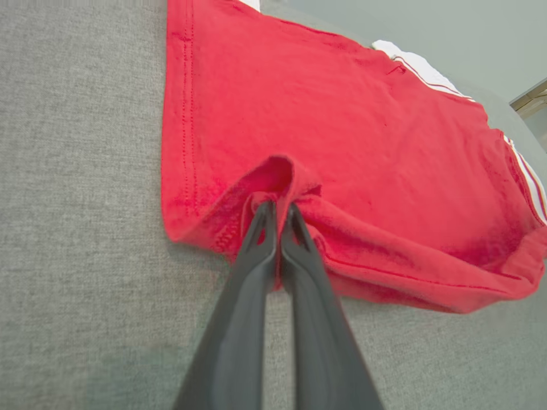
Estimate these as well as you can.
Operator: More than 0.3 metres between the camera and the hem located at (178, 142)?
Robot: no
Operator: Please compute the straight-line distance between the hem located at (178, 142) and the point at (192, 70). I need it in meters.
Robot: 0.064 metres
Operator: As seen in the photo, which lies farther from the camera: the point at (489, 173) or the point at (73, 352)?
Robot: the point at (489, 173)
Operator: As seen in the photo, which lies farther from the camera: the point at (5, 115) or the point at (241, 67)?
Robot: the point at (241, 67)
Operator: For this photo, is the point at (362, 19) or the point at (192, 70) closer to the camera?
Robot: the point at (192, 70)
Operator: Camera-to-point at (155, 152) range in meters?
Robot: 0.153 metres
